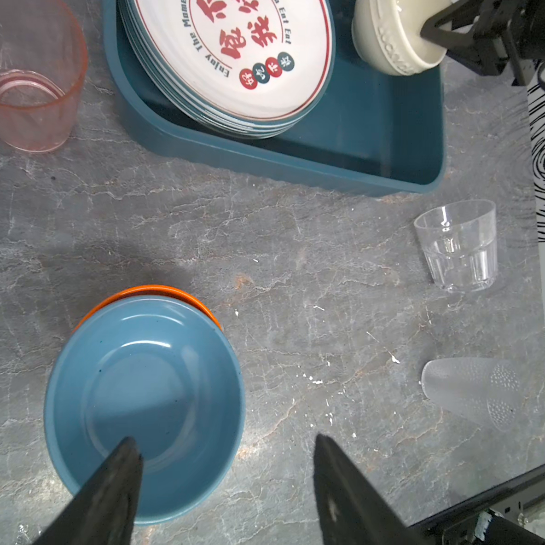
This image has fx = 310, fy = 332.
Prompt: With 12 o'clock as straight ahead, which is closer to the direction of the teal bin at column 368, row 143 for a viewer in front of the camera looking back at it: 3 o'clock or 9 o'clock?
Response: 9 o'clock

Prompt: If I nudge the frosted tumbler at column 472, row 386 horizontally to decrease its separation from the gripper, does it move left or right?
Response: left

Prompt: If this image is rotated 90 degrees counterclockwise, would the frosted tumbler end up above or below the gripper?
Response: above

